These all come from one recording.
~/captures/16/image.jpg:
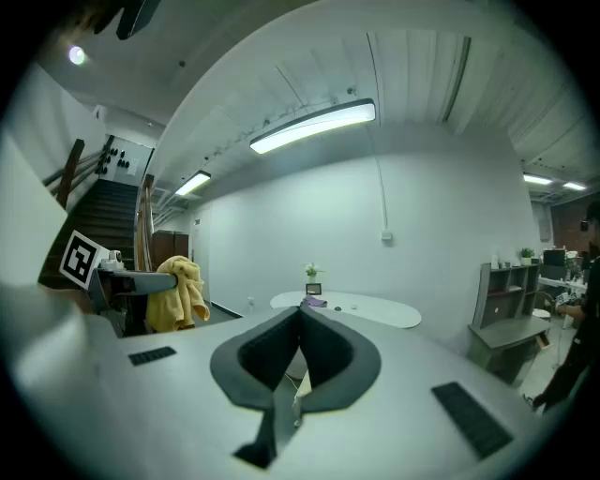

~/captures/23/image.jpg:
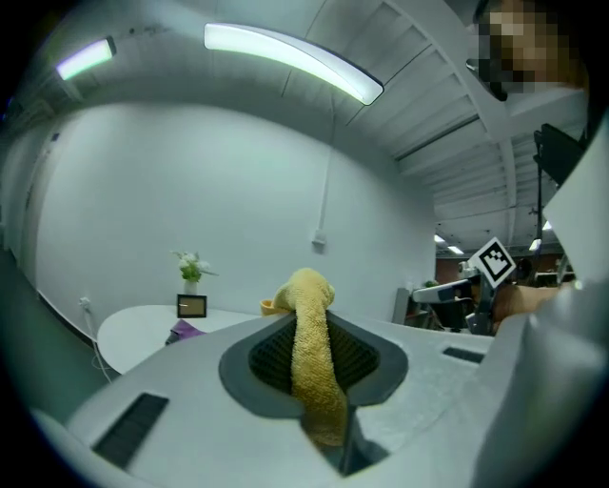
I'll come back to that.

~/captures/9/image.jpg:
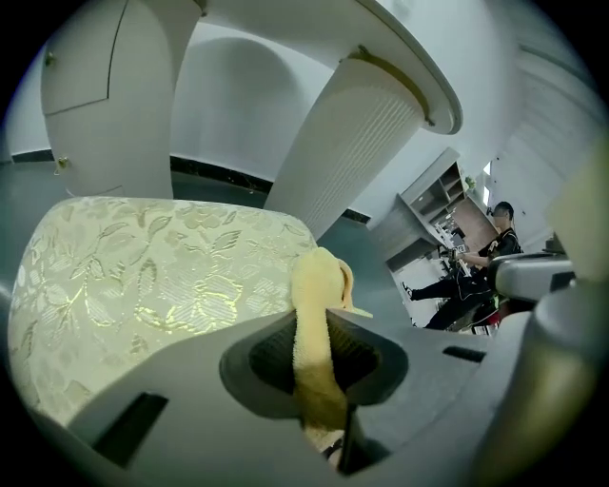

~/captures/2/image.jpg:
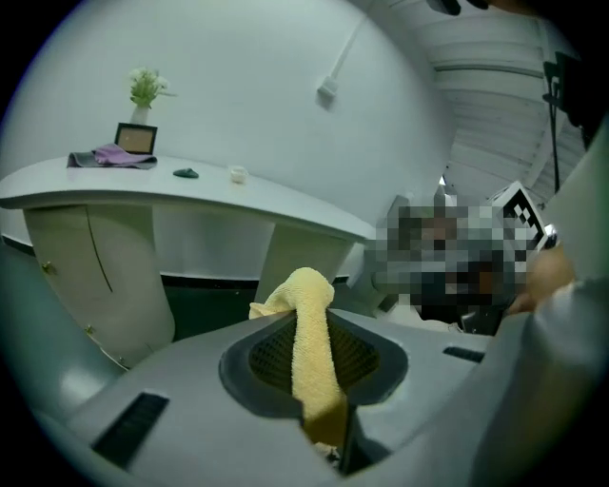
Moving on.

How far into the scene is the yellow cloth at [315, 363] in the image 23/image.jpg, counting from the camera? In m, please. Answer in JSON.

{"result_m": 0.08}

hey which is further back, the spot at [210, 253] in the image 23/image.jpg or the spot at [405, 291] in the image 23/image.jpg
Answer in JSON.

{"result": "spot at [405, 291] in the image 23/image.jpg"}

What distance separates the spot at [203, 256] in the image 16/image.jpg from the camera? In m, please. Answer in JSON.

{"result_m": 2.59}

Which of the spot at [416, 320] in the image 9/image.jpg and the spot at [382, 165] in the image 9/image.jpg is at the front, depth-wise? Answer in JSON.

{"result": "spot at [382, 165] in the image 9/image.jpg"}

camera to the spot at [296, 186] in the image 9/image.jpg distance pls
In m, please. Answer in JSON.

{"result_m": 0.41}

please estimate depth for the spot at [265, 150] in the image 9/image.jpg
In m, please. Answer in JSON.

{"result_m": 0.67}

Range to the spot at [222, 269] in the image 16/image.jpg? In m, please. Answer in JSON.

{"result_m": 2.26}

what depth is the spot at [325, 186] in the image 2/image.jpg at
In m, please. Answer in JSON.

{"result_m": 0.83}

